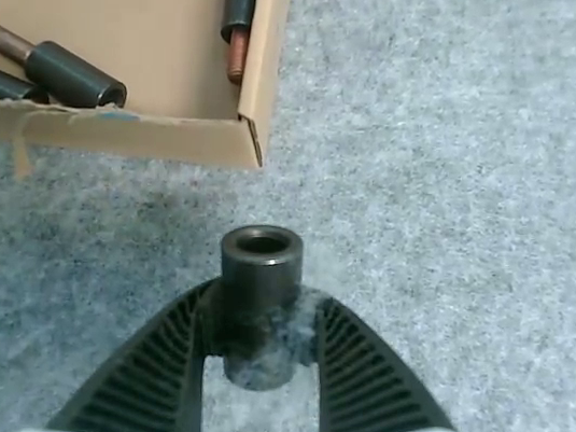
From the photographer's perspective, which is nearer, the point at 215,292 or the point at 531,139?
the point at 215,292

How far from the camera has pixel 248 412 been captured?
173mm

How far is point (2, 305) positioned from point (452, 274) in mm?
167

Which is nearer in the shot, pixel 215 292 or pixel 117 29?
pixel 215 292

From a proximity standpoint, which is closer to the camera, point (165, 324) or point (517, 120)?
point (165, 324)

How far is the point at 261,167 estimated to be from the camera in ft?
0.62

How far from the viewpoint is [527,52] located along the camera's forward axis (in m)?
0.20

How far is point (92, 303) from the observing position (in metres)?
0.18

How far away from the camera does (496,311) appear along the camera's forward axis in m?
0.18

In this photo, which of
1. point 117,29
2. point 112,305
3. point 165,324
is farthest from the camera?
point 117,29

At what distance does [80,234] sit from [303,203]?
86 millimetres

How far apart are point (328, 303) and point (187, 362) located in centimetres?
3.6

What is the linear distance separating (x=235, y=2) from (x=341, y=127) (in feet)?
0.21

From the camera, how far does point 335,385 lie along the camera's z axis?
0.09 meters

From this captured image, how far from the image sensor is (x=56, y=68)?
0.18 meters

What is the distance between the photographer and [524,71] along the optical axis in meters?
0.20

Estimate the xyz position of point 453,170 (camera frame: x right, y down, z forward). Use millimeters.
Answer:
(65, -18, 189)

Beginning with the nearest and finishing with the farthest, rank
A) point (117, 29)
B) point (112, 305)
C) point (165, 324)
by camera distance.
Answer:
point (165, 324)
point (112, 305)
point (117, 29)

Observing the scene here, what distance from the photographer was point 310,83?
198 millimetres

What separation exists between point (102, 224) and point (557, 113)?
0.18 meters

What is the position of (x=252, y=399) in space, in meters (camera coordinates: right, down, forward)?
(-0.013, 0.064, 0.174)

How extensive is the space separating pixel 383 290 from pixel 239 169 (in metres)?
0.07

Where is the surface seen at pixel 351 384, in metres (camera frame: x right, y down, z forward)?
(0.012, 0.031, 0.092)
